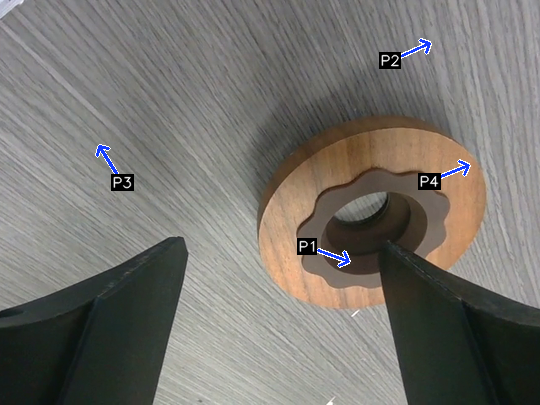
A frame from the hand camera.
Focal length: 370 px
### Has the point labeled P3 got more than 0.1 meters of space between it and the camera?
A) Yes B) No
A

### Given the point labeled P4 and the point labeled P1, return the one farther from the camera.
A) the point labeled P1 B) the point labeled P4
A

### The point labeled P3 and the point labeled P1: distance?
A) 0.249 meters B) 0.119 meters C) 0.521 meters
B

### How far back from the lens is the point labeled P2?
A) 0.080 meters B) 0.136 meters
B

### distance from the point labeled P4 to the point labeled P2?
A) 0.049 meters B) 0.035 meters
A

